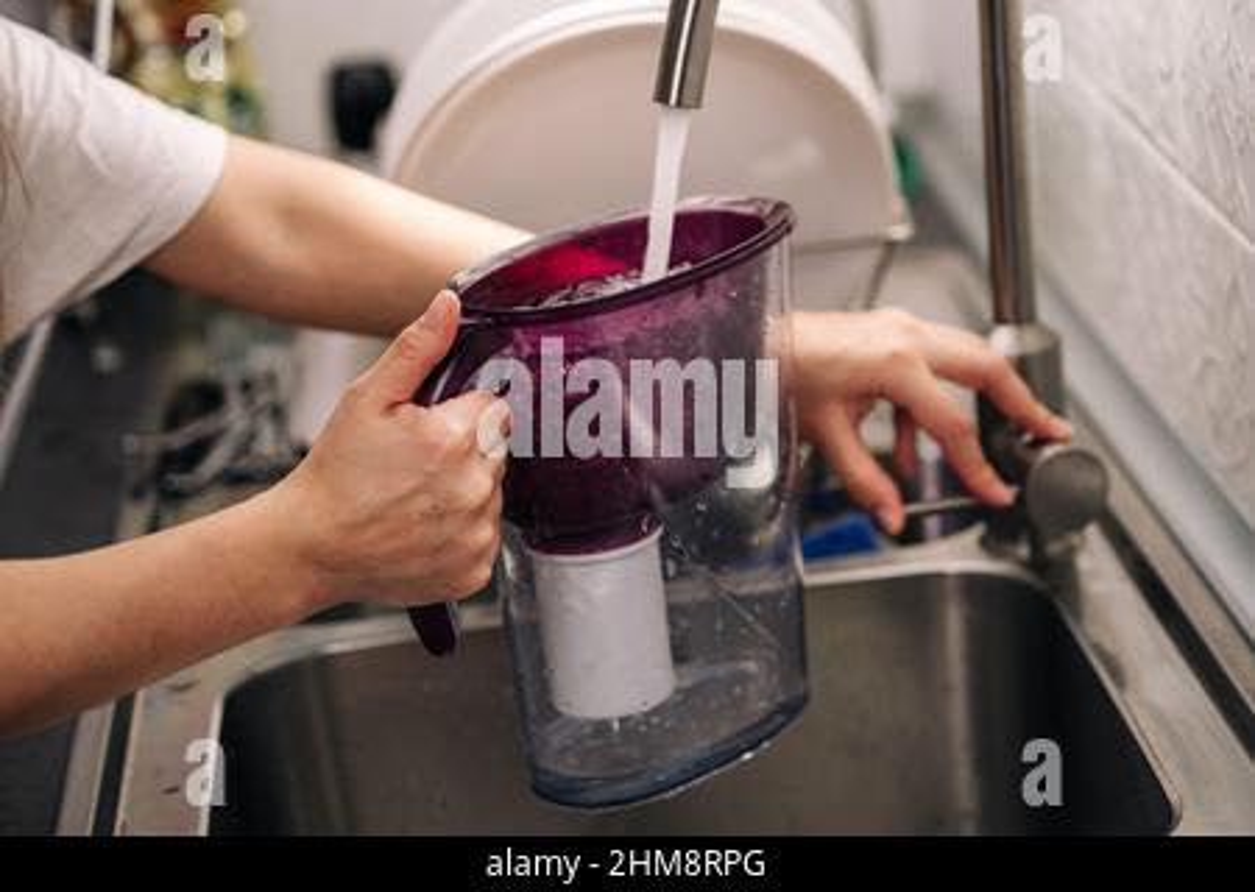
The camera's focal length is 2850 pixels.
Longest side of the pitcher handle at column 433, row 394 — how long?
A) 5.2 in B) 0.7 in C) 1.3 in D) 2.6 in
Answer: A
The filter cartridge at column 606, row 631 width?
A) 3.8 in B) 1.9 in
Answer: B
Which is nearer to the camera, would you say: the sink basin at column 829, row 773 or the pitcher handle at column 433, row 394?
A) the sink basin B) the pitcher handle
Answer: B
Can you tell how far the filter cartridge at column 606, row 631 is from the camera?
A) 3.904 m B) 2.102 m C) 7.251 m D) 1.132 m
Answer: D
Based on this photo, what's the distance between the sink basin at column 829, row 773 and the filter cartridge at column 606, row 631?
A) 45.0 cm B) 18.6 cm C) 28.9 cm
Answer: C
